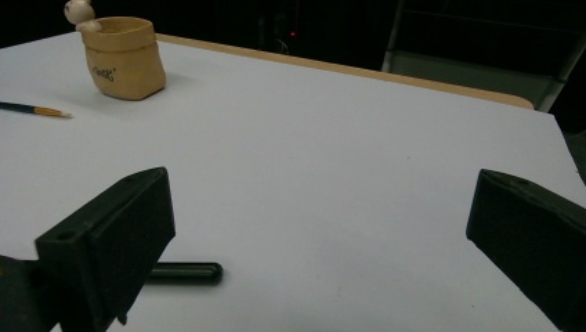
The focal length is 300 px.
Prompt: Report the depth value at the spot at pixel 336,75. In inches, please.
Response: 17.1 inches.

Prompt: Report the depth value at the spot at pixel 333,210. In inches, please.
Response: 8.6 inches.

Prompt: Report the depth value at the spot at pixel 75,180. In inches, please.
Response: 9.4 inches.

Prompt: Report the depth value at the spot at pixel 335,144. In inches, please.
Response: 11.4 inches.

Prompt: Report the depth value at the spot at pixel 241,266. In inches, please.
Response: 7.1 inches.

